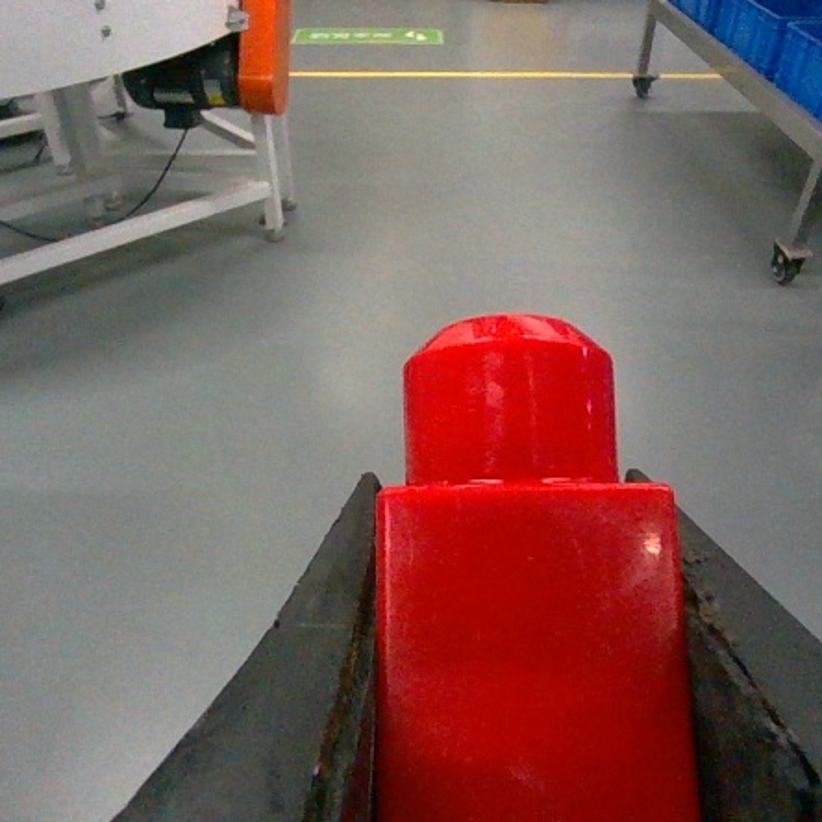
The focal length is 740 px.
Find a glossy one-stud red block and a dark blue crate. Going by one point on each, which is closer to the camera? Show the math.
Glossy one-stud red block: pixel (534, 697), depth ≈ 7.3 cm
Dark blue crate: pixel (756, 15), depth ≈ 216.8 cm
Compare the depths: 7.3 < 216.8
Closer to the camera: glossy one-stud red block
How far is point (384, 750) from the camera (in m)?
0.064
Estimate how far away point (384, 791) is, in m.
0.061
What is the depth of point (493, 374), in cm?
8.2
